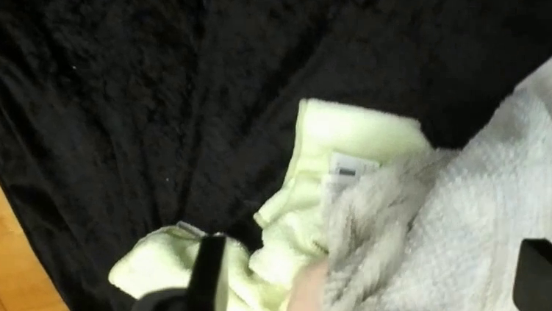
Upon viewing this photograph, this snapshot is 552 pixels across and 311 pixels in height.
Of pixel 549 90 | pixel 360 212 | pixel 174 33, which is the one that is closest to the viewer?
pixel 360 212

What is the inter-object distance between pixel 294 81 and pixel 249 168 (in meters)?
0.074

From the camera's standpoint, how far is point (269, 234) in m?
0.356

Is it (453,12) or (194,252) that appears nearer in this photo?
(453,12)

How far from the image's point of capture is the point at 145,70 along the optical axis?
0.398 meters

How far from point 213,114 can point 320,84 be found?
82 millimetres

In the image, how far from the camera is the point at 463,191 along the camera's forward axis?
248 millimetres

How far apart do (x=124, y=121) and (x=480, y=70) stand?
0.255 meters

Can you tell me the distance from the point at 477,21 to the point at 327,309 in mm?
198

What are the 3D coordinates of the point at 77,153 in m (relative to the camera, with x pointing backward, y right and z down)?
(-0.432, -0.159, -0.002)

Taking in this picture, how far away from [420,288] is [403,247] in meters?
0.022

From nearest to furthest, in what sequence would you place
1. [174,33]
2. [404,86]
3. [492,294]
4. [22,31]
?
[492,294] → [404,86] → [174,33] → [22,31]

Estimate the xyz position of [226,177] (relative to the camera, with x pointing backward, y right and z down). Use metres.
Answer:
(-0.407, -0.038, 0.017)

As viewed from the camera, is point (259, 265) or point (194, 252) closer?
point (259, 265)

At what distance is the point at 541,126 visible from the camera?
26.5 centimetres

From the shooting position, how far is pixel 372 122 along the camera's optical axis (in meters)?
0.349

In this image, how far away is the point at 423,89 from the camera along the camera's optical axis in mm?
354

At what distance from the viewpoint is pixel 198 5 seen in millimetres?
374

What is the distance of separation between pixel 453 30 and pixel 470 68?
0.087ft

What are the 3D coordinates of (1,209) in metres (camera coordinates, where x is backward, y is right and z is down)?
(-0.472, -0.242, 0.048)

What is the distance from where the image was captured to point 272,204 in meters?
0.386

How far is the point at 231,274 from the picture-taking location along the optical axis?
35.9 cm

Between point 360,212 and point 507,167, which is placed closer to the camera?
point 507,167
